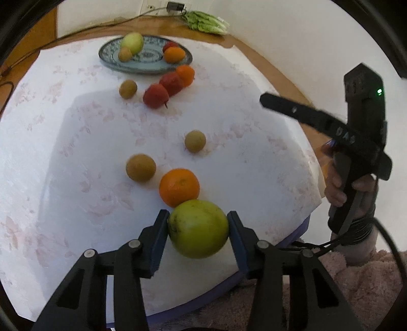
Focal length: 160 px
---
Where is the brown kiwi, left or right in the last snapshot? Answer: left
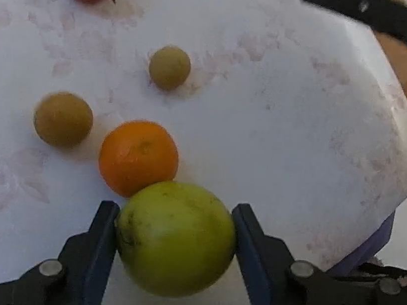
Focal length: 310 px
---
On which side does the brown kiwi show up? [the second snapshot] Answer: left
